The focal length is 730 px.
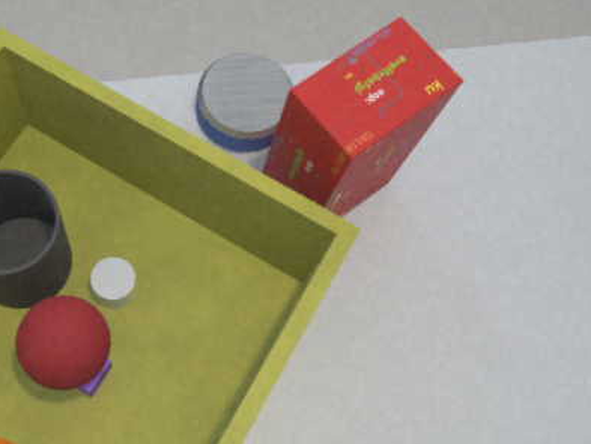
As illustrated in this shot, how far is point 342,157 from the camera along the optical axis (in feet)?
1.58

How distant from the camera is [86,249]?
0.59 m

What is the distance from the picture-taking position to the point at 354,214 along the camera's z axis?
0.65 m

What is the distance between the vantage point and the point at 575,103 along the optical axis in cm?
73.1

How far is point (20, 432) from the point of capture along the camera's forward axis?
0.52 metres

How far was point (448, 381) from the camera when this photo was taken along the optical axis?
0.61 m

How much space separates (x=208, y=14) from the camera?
165.9 centimetres

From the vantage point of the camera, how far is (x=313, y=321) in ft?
1.98

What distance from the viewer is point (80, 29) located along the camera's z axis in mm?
1586
